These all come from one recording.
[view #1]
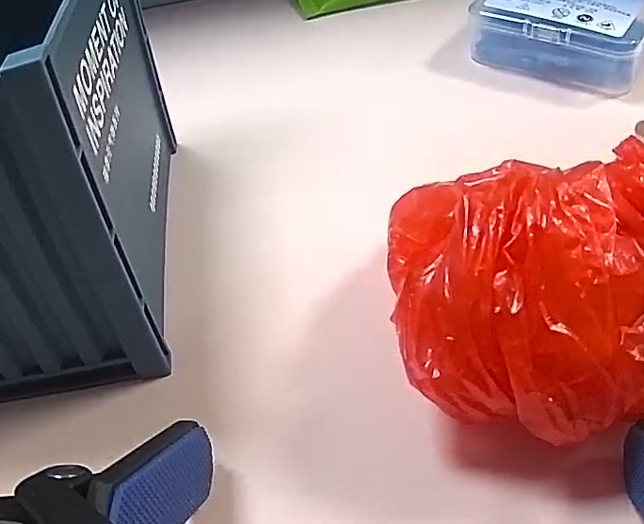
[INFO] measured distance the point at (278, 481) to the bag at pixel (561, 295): 7.9 cm
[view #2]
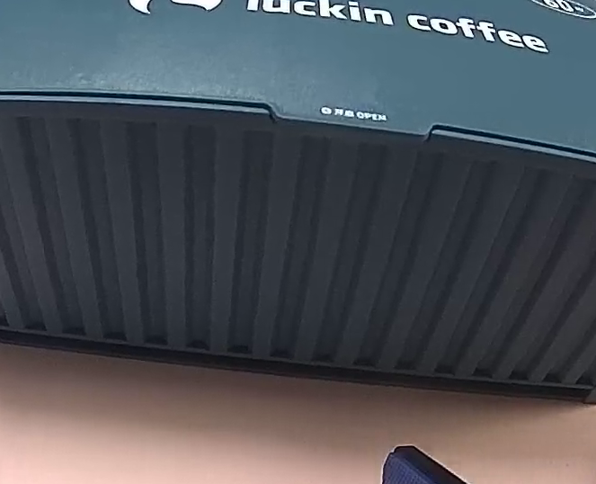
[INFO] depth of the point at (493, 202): 14.9 cm
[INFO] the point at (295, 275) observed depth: 17.0 cm
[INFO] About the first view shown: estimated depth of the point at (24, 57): 12.1 cm
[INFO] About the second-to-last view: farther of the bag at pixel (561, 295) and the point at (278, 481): The point at (278, 481)
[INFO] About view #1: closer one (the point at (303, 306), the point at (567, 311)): The point at (567, 311)
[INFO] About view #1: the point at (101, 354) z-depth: 17.6 cm
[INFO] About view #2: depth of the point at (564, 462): 19.0 cm
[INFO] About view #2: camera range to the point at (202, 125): 13.7 cm
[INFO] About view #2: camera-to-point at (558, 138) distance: 14.1 cm
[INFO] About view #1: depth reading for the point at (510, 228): 13.0 cm
